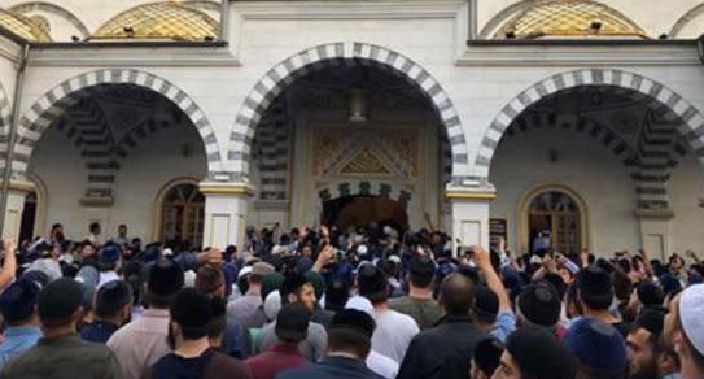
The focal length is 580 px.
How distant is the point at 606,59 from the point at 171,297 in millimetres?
9527

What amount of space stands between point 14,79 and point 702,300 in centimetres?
1240

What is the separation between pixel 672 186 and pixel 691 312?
13.2m

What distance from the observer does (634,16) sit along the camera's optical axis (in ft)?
49.4

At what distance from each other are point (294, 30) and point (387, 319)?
8.57 m

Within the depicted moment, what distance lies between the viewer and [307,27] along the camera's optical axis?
428 inches

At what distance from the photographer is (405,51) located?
34.8 feet

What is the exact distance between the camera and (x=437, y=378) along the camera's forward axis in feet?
8.25

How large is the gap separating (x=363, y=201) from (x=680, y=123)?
28.2 ft

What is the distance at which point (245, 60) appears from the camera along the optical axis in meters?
10.9

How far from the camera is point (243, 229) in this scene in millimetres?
10965

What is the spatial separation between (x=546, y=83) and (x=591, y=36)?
1537mm

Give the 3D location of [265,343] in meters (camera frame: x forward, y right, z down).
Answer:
(3.26, -0.49, 0.86)

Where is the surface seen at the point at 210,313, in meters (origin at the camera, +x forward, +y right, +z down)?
(2.38, -0.58, 0.51)

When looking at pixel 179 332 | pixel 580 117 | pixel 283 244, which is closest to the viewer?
pixel 179 332

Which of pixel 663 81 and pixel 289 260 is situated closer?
pixel 289 260

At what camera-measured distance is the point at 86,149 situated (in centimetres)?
1428

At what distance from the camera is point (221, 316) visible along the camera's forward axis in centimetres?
249

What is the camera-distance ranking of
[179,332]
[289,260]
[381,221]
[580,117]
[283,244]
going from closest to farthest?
[179,332] → [289,260] → [283,244] → [580,117] → [381,221]

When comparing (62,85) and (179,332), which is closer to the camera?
(179,332)

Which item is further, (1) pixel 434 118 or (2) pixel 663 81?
(1) pixel 434 118

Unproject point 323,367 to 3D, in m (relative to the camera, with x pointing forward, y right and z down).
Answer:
(2.11, -0.10, 0.64)

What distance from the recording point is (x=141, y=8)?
12.6 m
